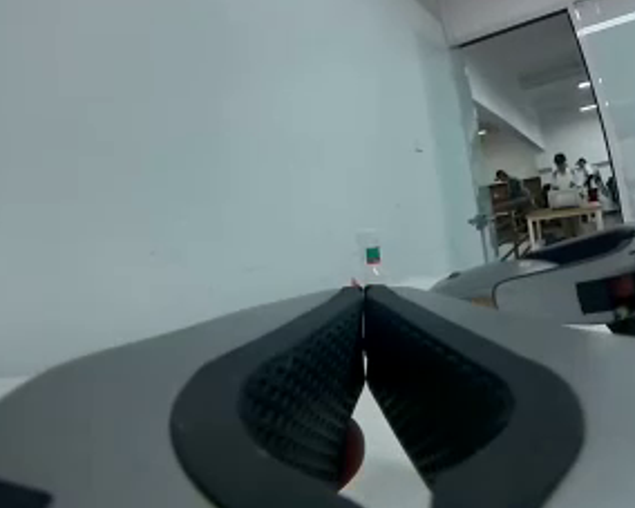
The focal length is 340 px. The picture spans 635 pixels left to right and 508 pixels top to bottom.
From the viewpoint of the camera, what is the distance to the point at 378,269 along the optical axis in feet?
1.91

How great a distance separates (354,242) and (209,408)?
1.14 meters

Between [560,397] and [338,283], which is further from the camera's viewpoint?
[338,283]

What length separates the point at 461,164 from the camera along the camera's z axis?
2.01 metres

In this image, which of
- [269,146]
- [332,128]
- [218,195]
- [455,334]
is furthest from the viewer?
[332,128]

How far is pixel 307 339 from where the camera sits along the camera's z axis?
9.1cm

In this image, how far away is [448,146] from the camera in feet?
6.13

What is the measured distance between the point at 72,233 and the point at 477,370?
71.0cm

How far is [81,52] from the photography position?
0.54 meters

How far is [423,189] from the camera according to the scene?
5.227 feet

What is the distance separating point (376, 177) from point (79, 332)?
3.483 ft

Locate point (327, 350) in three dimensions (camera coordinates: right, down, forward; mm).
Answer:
(3, 27, 100)

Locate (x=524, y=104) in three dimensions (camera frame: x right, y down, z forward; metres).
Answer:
(2.025, -1.347, 2.690)

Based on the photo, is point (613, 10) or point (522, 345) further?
point (613, 10)

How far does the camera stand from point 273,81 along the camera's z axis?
35.42 inches

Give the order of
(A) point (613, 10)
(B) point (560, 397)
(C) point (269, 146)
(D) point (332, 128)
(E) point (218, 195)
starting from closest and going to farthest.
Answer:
(B) point (560, 397), (E) point (218, 195), (C) point (269, 146), (D) point (332, 128), (A) point (613, 10)

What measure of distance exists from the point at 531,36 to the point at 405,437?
9.791 ft

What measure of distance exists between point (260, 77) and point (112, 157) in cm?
46.5

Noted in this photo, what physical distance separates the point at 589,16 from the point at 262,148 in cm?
233.0

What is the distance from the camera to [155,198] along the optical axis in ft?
2.29

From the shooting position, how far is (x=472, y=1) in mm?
1876

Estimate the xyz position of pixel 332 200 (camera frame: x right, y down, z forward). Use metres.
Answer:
(0.046, -0.172, 1.108)

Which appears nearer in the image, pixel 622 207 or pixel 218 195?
pixel 218 195
